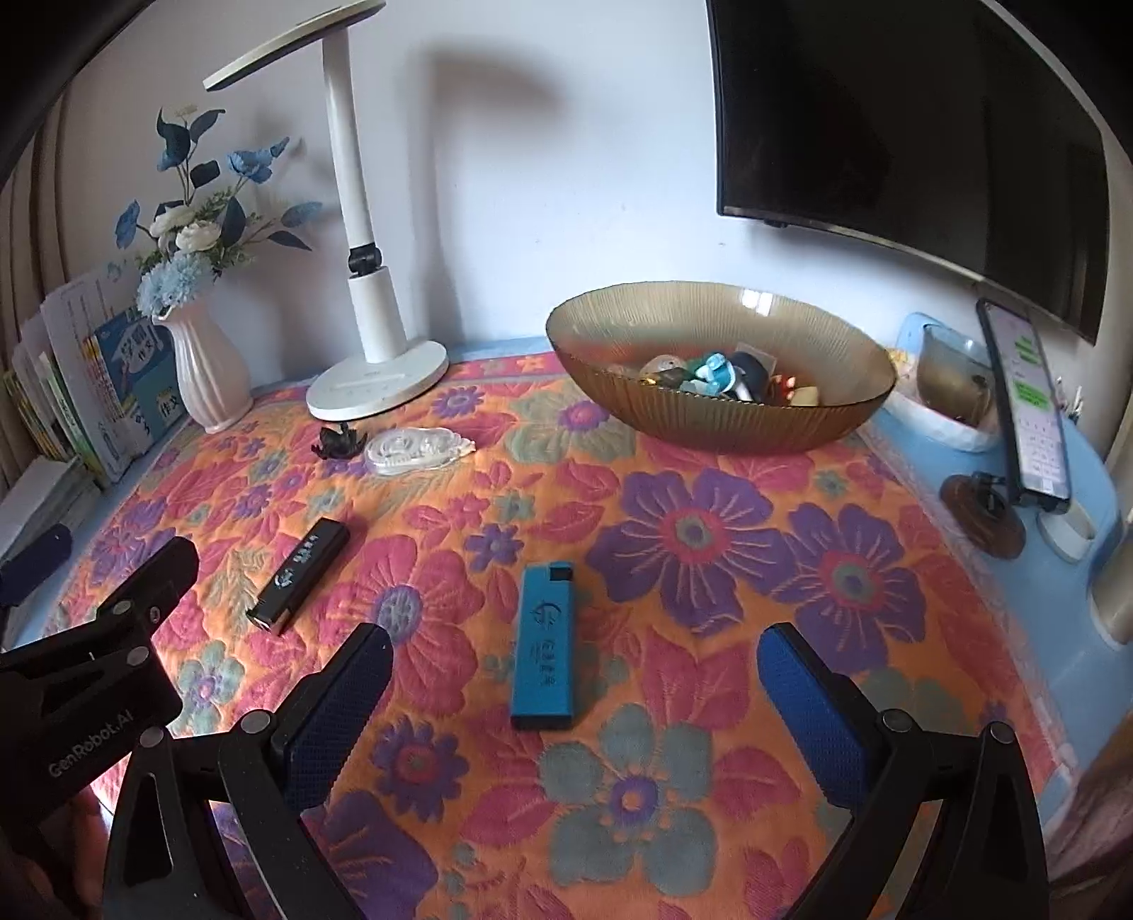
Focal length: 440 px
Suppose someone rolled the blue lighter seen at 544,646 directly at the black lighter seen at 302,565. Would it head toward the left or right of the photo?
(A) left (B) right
(A)
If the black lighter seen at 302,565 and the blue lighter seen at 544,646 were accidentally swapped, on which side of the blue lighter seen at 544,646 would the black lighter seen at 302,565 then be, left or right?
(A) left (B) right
(B)
